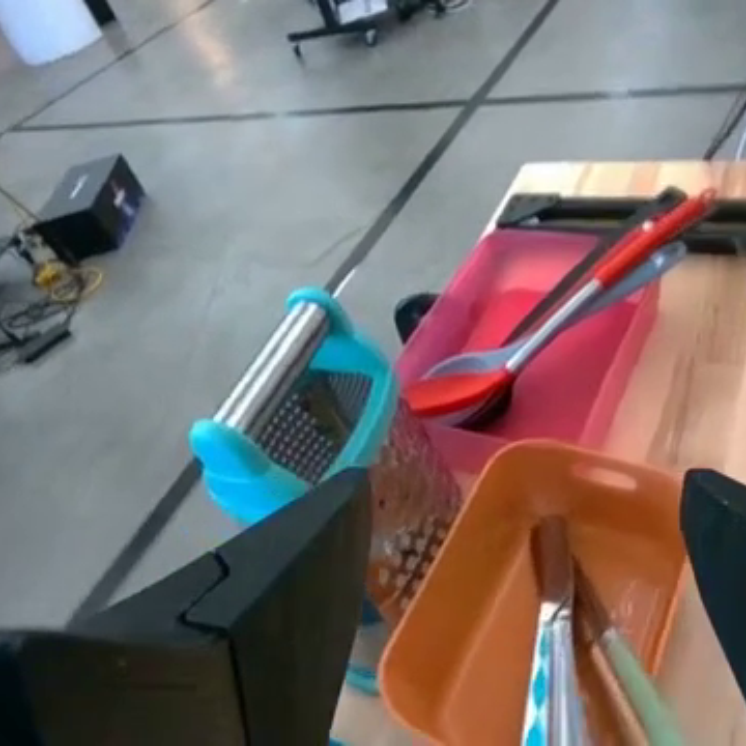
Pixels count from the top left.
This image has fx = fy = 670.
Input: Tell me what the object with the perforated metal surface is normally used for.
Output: It looks like a grater, which is normally used for shredding foods such as cheese or vegetables.
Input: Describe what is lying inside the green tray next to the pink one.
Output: The tray next to the pink one is orange, not green, and it holds a few utensils with differently coloured handles.
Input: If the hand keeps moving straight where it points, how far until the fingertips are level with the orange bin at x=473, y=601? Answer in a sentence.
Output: It's 28.0 cm.
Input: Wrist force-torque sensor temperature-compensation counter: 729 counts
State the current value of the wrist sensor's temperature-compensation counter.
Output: 729 counts
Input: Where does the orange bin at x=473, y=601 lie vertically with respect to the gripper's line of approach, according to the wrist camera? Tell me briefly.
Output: A correction of 24.2 cm down.
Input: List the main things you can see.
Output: I can see a turquoise and metal grater, a pink tray with spoon-like utensils, an orange tray with more utensils, a wooden worktop, dark gripper fingers, and a grey floor with a black box and cables.
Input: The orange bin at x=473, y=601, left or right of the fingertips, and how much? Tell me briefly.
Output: Looks like 0.8 cm left.
